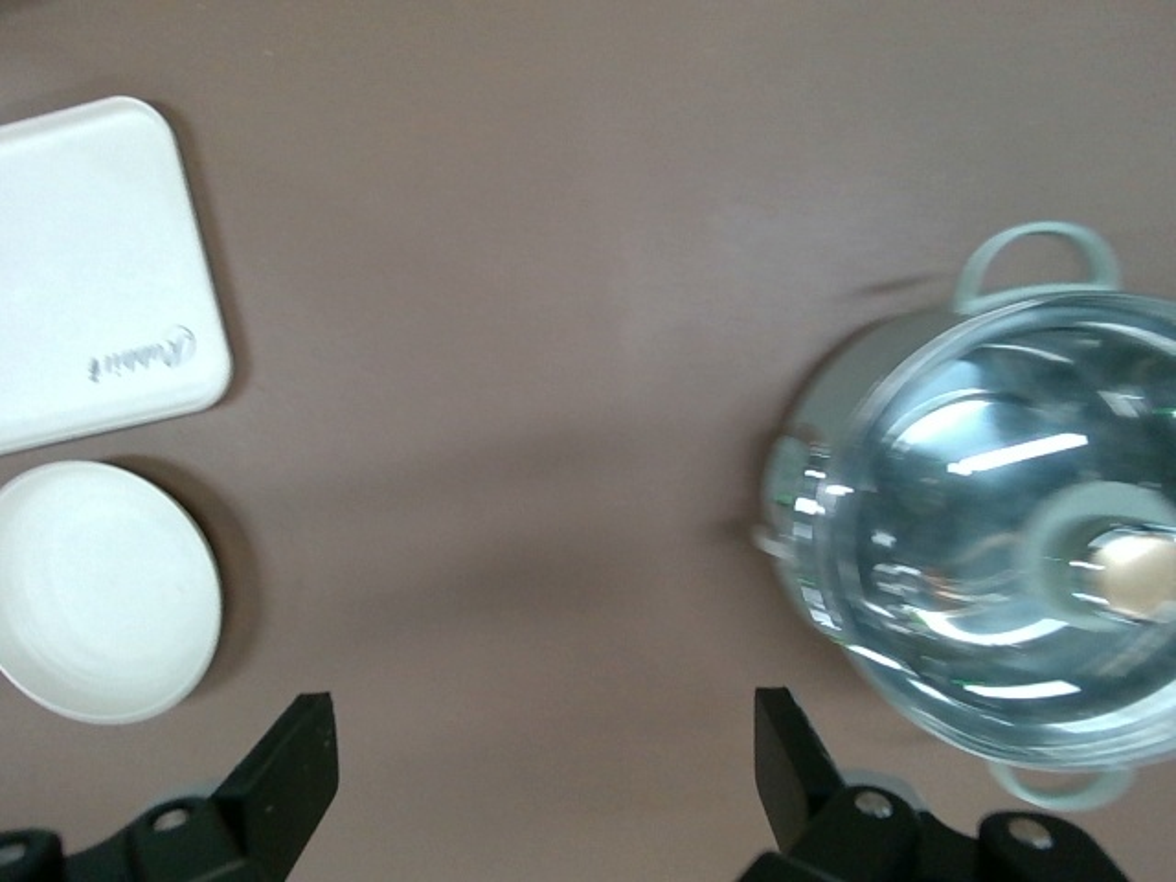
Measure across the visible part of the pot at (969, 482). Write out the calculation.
Actual span: about 29.8 cm
Edges: (967, 261), (967, 750)
Apparent span = 750 - 261 = 489 px
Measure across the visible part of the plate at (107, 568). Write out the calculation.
Actual span: about 19.8 cm
Edges: (111, 467), (111, 723)
Apparent span = 723 - 467 = 256 px
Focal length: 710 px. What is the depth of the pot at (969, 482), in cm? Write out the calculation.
Depth = focal length * actual span / apparent span = 710 * 29.8 / 489 = 43.3 cm
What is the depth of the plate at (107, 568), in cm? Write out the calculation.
Depth = focal length * actual span / apparent span = 710 * 19.8 / 256 = 54.9 cm
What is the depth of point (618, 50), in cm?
46.2
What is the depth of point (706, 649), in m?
0.51
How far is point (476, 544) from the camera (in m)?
0.51
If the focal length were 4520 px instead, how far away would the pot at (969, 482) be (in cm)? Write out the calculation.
Depth = focal length * actual span / apparent span = 4520 * 29.8 / 489 = 275.5 cm
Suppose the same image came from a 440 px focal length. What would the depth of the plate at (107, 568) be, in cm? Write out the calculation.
Depth = focal length * actual span / apparent span = 440 * 19.8 / 256 = 34.0 cm
